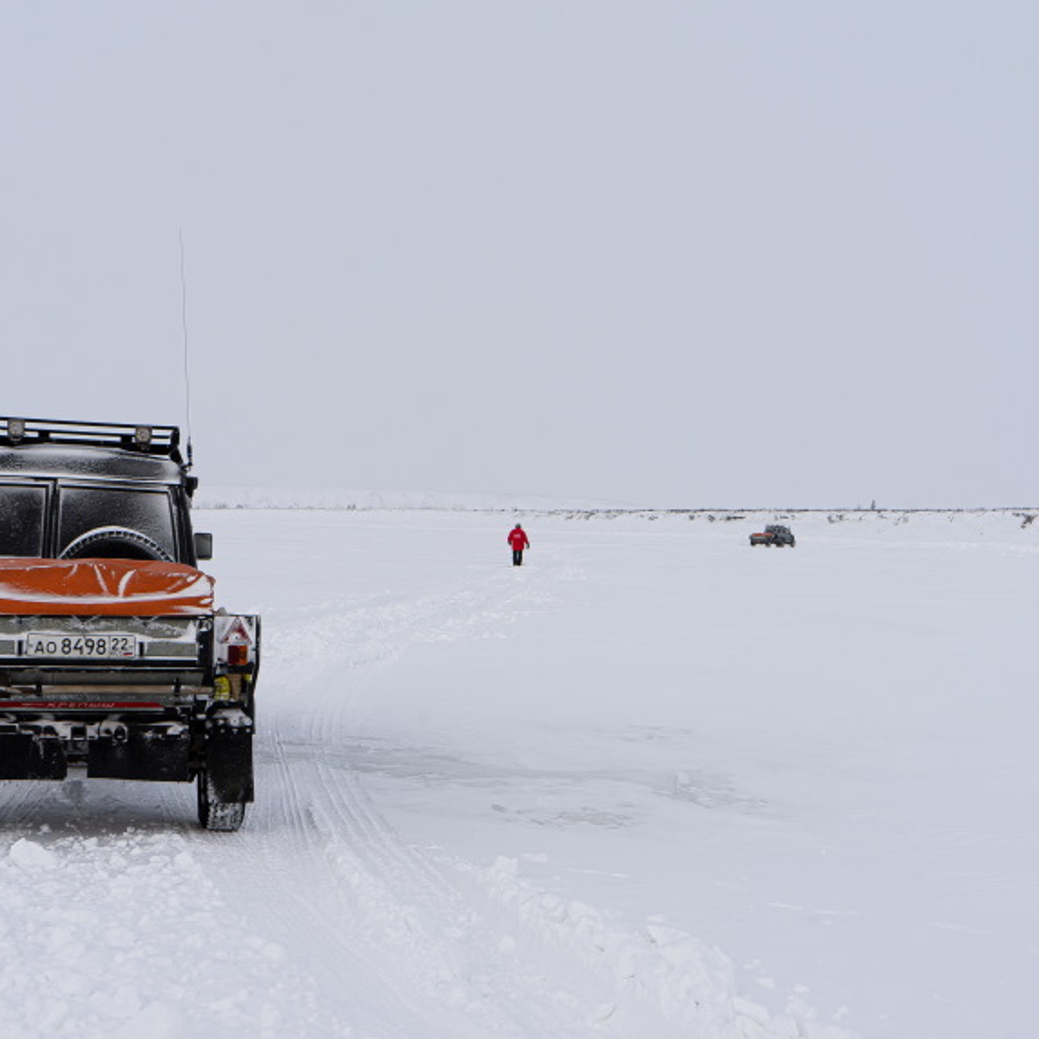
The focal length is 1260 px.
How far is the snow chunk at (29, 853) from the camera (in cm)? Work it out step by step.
Endpoints: (10, 846), (56, 867)
Real size ≈ 26.9 cm
Apparent size = √((56 − 10)² + (867 − 846)²) = 51 px
Depth = focal length × real size / apparent size = 1260 × 26.9 / 51 = 664.6 cm
